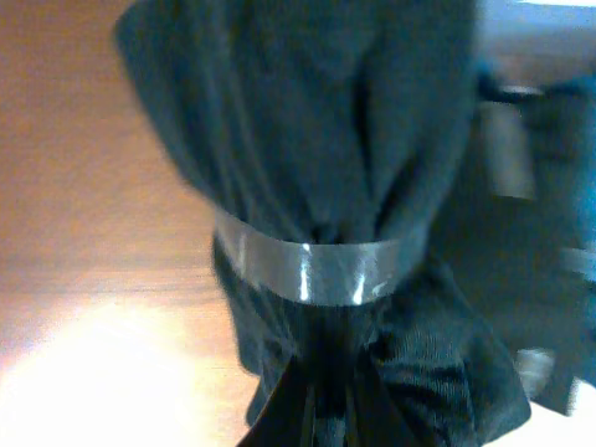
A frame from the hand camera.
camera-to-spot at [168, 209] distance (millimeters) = 349
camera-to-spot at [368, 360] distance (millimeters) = 83
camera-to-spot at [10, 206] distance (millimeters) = 358
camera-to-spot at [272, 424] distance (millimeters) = 61
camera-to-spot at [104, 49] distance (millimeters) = 329
